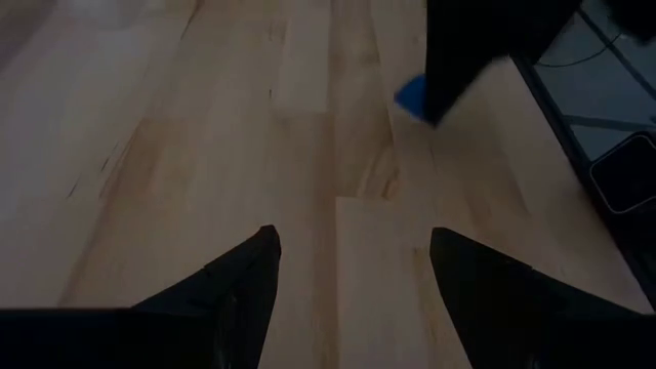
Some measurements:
I'd like to know which is nearer the camera: the spot at (480, 106) or the spot at (63, 101). Use a full sentence.
Weighing the spot at (480, 106) against the spot at (63, 101) for camera distance, the nearer is the spot at (63, 101).
Estimate how far from the lens the spot at (491, 135) is. Use a full sentence.
The estimated depth of the spot at (491, 135) from the camera is 27.3 centimetres.
Check whether the distance from the camera to the spot at (104, 19) exceeds 13 centimetres.
Yes
Check if the spot at (353, 212) is closer to camera than the spot at (405, 157).
Yes
Can you measure the spot at (405, 157) to the spot at (491, 135)? Use a full sentence.
The distance of the spot at (405, 157) from the spot at (491, 135) is about 8.4 centimetres.
Find the distance between the spot at (386, 190) and the camera. Use a full sentence.
The spot at (386, 190) has a depth from the camera of 22.6 centimetres.
